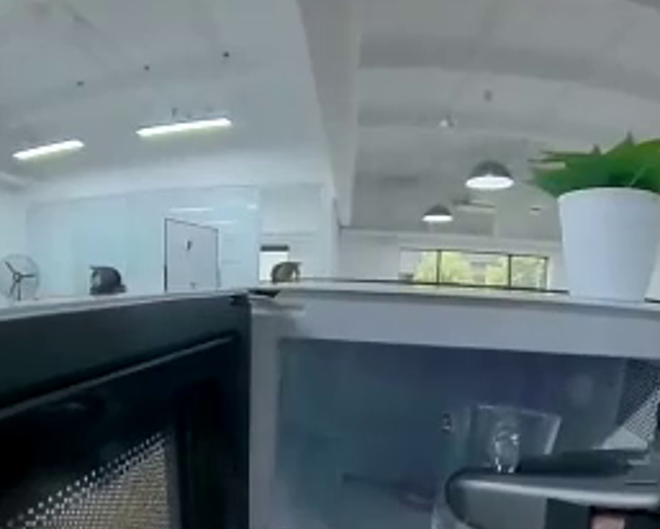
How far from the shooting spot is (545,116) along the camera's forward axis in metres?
5.43

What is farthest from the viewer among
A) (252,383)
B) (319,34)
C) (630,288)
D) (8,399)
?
(319,34)

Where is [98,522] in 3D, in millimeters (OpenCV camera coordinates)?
(-92, 101, 116)

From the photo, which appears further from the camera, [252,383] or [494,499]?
[252,383]

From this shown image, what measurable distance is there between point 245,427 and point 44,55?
5.68 m

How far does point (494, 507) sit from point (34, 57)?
19.244 feet

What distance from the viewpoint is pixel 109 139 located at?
5.48 m

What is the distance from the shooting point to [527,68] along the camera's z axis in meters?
4.57

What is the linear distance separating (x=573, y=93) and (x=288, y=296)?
6154mm

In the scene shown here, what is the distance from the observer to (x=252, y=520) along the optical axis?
0.23m

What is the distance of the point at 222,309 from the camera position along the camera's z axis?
19.2 cm

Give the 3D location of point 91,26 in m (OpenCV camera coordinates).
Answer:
(-2.509, -2.777, 3.669)

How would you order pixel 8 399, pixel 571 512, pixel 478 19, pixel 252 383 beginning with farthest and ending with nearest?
pixel 478 19 > pixel 252 383 > pixel 571 512 > pixel 8 399

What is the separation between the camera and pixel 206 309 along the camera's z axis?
0.18 meters

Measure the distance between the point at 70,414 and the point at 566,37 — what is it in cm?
541.7

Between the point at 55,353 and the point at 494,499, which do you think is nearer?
the point at 55,353

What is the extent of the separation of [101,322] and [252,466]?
17.4cm

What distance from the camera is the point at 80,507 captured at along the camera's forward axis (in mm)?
107

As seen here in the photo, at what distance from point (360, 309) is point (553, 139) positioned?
22.983ft

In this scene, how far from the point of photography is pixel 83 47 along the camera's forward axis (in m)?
4.02

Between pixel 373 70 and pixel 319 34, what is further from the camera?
pixel 373 70

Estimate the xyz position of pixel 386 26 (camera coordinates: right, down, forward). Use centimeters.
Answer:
(66.2, -265.3, 419.5)

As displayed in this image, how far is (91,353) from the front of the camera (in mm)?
105
